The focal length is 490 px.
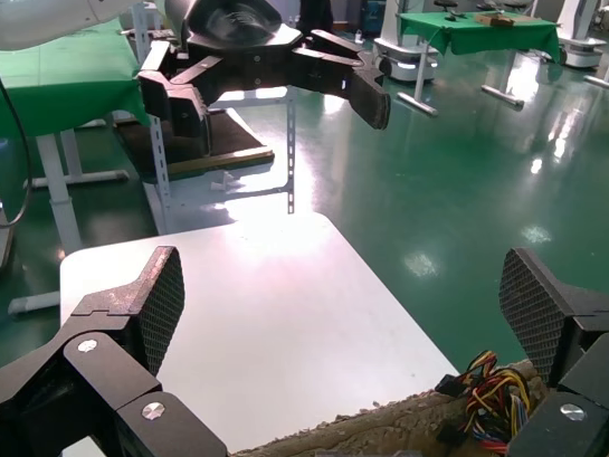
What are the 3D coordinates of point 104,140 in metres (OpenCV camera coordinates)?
(-1.226, -0.541, 3.001)

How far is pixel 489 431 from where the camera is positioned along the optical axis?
422mm

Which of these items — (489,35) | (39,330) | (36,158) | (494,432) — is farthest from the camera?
(489,35)

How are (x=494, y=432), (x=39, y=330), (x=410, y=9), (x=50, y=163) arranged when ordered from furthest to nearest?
1. (x=410, y=9)
2. (x=39, y=330)
3. (x=50, y=163)
4. (x=494, y=432)

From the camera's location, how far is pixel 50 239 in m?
2.15

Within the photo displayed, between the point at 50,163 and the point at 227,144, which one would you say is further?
the point at 227,144

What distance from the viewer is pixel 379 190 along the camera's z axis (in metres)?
2.79

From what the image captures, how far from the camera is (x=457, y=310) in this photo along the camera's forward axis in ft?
6.44

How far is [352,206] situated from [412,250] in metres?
0.47

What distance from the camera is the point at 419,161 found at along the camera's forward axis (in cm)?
315.6

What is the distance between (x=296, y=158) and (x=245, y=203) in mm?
1128

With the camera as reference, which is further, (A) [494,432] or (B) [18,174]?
(B) [18,174]

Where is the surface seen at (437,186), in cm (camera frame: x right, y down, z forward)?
(78.9, -25.1, 288.3)

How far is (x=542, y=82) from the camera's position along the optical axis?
5.03m

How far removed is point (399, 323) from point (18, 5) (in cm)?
73.0

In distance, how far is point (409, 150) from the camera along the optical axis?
331.1cm

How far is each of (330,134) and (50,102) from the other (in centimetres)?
234.8

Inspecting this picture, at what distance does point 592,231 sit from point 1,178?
3.12 metres

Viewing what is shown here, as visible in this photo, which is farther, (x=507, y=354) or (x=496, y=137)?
(x=496, y=137)

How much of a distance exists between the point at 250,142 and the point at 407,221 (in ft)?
3.11

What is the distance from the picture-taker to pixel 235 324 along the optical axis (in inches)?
33.69

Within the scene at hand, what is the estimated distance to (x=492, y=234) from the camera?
8.087ft

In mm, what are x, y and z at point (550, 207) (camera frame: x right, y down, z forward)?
(1404, -121, 2757)
